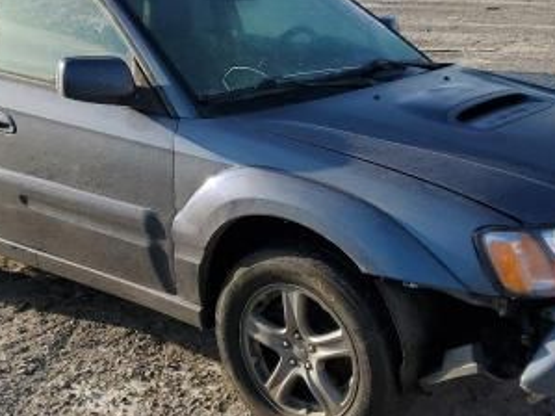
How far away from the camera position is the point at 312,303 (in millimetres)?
3448

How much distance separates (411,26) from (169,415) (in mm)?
13659

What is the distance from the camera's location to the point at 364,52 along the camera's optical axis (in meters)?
4.38

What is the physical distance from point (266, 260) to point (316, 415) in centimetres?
57

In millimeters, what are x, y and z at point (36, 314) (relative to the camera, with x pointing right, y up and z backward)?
(-1145, -506, -4725)

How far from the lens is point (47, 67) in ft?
13.4

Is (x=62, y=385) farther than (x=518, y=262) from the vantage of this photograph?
Yes

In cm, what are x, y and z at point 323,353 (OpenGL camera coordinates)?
(16, -49, -341)

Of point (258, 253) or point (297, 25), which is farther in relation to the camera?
point (297, 25)

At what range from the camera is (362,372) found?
328 cm

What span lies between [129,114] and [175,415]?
116 cm

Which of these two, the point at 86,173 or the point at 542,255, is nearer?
the point at 542,255

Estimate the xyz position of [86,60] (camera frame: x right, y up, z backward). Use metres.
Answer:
(-0.68, 0.53, -3.54)

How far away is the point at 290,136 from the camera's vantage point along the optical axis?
3452mm

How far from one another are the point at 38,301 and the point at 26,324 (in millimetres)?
265

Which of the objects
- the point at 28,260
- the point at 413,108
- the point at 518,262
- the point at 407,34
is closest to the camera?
the point at 518,262

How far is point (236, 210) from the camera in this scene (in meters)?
3.43

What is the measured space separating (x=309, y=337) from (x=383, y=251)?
0.52 metres

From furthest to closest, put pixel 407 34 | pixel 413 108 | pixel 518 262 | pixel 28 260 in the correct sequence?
pixel 407 34 → pixel 28 260 → pixel 413 108 → pixel 518 262

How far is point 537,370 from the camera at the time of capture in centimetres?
299

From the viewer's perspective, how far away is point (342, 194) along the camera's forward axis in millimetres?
3201

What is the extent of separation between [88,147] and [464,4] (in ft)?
59.7

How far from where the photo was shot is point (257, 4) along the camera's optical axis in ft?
14.2
